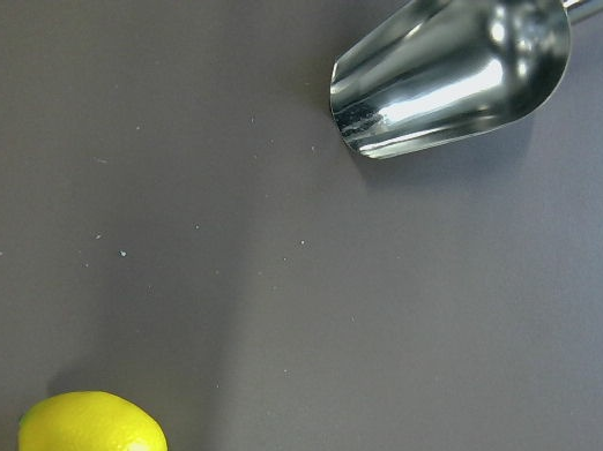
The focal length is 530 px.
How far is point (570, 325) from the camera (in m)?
0.37
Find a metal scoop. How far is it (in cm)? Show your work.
Location: (451, 69)
Edge pixels: (330, 98), (569, 34)
Apparent size = √((569 − 330)² + (98 − 34)²) = 247 px
Physical size ≈ 15.0 cm
Distance from the camera = focal length × physical size / apparent size = 530 × 15.0 / 247 = 32.2 cm
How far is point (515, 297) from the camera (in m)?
0.37
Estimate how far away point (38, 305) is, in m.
0.35
